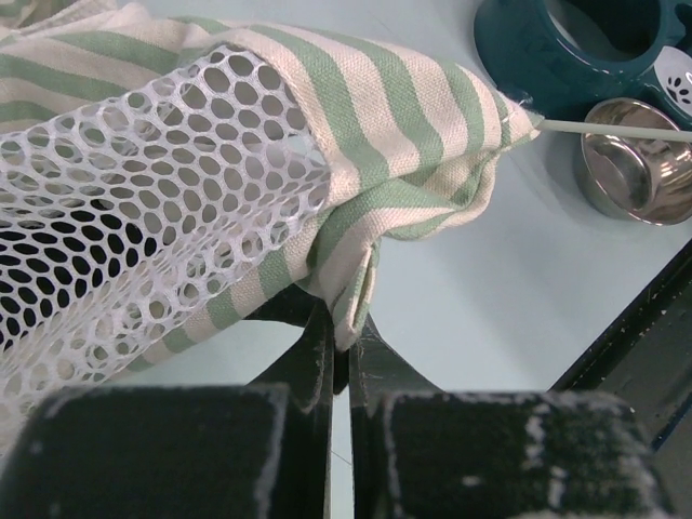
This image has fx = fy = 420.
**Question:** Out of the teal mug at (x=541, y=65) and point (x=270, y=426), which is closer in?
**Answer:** point (x=270, y=426)

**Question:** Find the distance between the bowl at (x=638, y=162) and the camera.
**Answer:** roughly 38.9 centimetres

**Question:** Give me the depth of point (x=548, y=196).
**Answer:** roughly 36.1 centimetres

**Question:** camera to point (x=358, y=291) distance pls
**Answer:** roughly 11.0 centimetres

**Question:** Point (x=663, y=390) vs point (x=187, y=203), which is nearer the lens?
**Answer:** point (x=187, y=203)

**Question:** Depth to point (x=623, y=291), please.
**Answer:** roughly 35.3 centimetres

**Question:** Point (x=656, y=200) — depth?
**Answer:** roughly 37.6 centimetres

